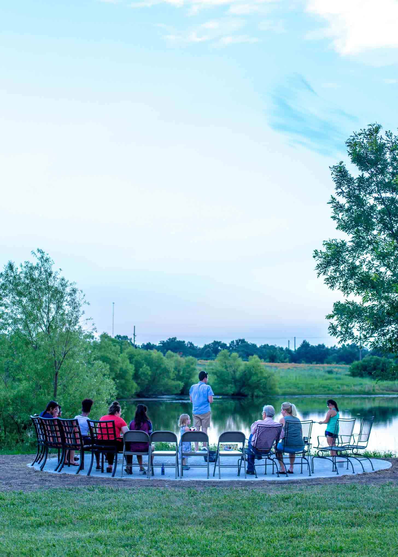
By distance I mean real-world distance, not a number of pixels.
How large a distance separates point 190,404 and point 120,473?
4462cm

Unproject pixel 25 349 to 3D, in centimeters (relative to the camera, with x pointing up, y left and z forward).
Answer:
(-276, 669, 2214)

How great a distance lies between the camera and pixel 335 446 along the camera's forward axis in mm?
10203

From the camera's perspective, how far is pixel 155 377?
2709 inches

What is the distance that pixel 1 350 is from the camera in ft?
72.6

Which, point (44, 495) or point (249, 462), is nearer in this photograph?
point (44, 495)

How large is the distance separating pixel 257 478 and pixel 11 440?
47.2 ft

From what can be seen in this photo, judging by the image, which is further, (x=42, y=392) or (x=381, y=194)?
(x=42, y=392)

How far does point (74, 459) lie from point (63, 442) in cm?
95

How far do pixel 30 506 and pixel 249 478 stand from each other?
3.81 m

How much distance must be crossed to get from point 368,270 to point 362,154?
122 inches

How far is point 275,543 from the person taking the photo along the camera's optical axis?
516 cm

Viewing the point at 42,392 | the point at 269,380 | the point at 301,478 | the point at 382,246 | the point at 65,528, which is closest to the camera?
the point at 65,528

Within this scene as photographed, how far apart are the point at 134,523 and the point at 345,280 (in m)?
9.90

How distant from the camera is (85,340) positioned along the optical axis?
22281 millimetres

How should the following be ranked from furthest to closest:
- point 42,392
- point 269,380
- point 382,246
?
point 269,380 → point 42,392 → point 382,246

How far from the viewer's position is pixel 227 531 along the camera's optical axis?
219 inches

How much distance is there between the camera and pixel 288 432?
9.68 m

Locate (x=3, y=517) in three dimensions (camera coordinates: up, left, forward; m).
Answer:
(-2.54, 2.08, 6.09)

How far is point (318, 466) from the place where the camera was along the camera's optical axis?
10.5m

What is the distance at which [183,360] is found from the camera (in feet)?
246

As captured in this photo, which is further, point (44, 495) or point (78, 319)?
point (78, 319)

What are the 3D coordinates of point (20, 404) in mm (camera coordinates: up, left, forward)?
(-4569, 6464, 20828)
